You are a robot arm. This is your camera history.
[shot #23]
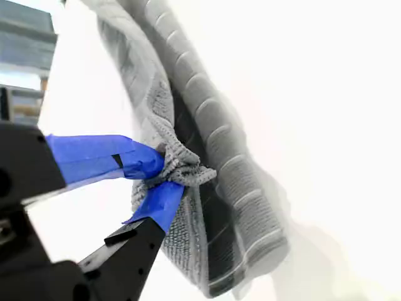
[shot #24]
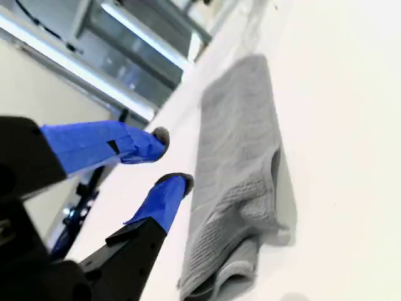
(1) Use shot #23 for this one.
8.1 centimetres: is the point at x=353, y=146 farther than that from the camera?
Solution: Yep.
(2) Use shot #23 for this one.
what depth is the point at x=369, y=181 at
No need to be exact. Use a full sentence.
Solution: Along the camera's viewing axis, the point at x=369, y=181 is 13 centimetres out.
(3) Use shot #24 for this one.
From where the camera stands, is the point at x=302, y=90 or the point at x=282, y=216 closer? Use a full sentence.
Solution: Of the point at x=302, y=90 and the point at x=282, y=216, nearest the camera position is the point at x=282, y=216.
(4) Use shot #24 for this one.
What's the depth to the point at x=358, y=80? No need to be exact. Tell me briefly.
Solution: The depth of the point at x=358, y=80 is 20 centimetres.
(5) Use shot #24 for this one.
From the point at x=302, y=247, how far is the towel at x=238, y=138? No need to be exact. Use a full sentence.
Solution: The vector from the point at x=302, y=247 to the towel at x=238, y=138 has a length of 12 centimetres.
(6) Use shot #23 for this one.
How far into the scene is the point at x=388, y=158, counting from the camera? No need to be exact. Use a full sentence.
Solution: The photo places the point at x=388, y=158 at a depth of 13 centimetres.
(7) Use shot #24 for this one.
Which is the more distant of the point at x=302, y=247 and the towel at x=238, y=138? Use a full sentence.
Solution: In terms of distance to the camera, between the point at x=302, y=247 and the towel at x=238, y=138 the larger belongs to the towel at x=238, y=138.
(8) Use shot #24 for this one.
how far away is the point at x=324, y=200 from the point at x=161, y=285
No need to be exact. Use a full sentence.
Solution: A straight line from the point at x=161, y=285 to the point at x=324, y=200 would be 18 centimetres long.
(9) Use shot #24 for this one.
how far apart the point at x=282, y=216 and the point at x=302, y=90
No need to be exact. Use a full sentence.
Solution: Between the point at x=282, y=216 and the point at x=302, y=90, the distance is 12 centimetres.
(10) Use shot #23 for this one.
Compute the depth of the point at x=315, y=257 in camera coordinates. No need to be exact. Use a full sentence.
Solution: The distance from the camera to the point at x=315, y=257 is 15 centimetres.
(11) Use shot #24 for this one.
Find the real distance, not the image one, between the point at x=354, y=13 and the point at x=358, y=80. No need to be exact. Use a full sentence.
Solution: The distance separating the point at x=354, y=13 and the point at x=358, y=80 is roughly 8 centimetres.
